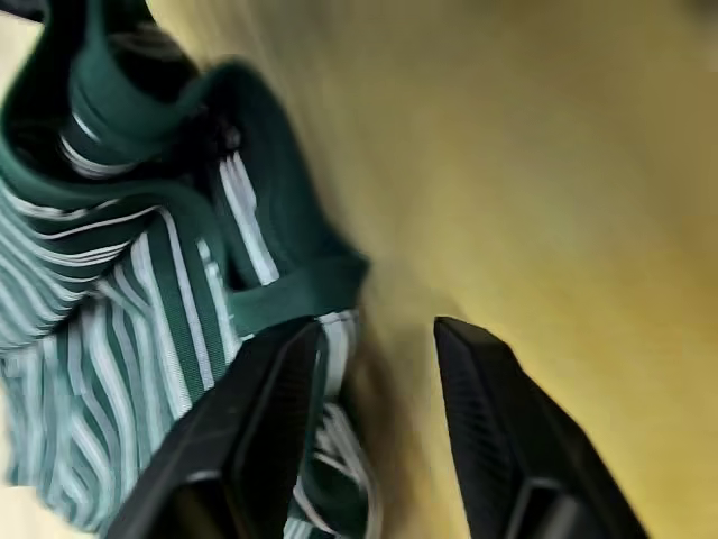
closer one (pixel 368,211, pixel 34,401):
pixel 368,211
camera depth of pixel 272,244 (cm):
12.2
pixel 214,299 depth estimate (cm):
14.1
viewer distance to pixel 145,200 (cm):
13.3
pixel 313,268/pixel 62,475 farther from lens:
pixel 62,475
